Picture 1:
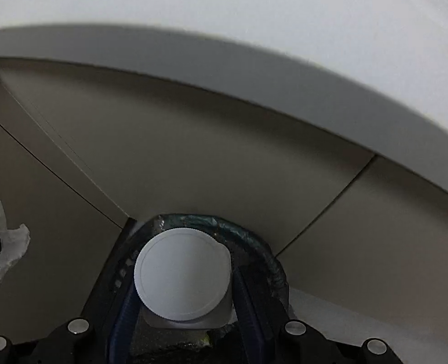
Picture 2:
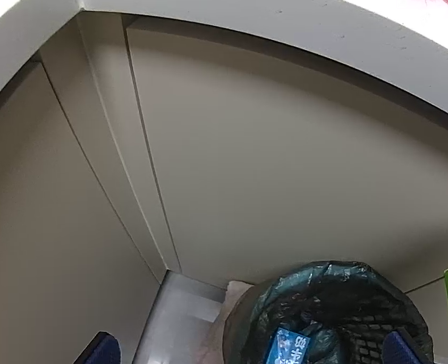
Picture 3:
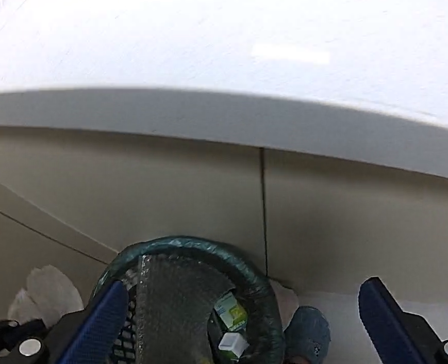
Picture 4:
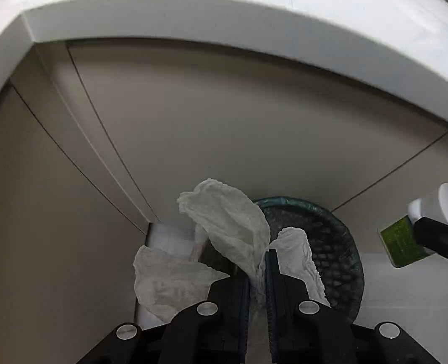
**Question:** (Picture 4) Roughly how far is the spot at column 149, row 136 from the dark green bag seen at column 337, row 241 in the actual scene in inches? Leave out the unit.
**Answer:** 12.7

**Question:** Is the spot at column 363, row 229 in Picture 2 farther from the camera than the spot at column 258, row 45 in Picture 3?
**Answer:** Yes.

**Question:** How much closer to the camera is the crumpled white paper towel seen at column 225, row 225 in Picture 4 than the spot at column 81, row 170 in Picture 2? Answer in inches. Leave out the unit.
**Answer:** 7.6

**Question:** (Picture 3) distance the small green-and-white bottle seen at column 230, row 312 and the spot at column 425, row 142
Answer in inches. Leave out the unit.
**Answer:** 20.4

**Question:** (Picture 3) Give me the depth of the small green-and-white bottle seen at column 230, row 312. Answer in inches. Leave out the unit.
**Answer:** 21.8

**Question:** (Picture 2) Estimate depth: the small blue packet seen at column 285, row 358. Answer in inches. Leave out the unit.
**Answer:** 19.9

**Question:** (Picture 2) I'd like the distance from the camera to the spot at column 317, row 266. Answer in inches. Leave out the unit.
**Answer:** 15.1

